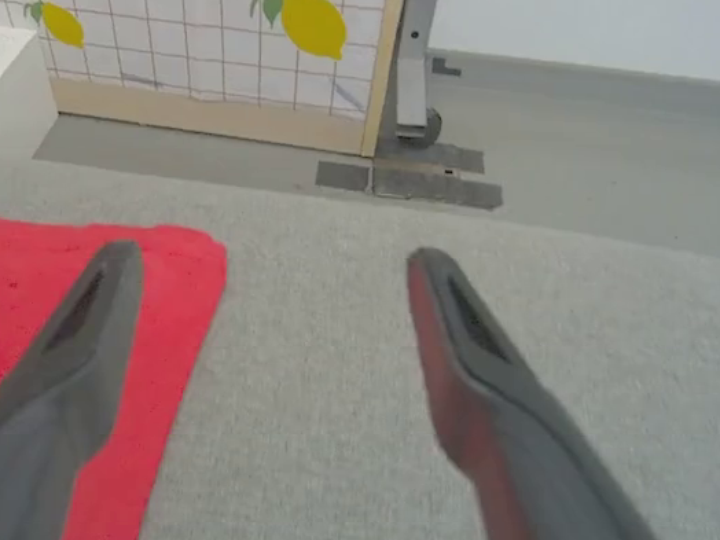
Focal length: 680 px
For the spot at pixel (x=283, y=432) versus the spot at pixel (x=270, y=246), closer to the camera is the spot at pixel (x=283, y=432).
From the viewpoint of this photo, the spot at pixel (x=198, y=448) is 28 centimeters away.
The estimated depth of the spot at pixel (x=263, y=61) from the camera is 84 centimeters.
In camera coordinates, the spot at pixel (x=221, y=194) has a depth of 39 centimeters.
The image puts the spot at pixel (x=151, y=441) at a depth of 27 centimeters.
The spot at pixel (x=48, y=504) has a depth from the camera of 7 centimeters.
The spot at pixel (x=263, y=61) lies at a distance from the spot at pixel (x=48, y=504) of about 83 centimeters.
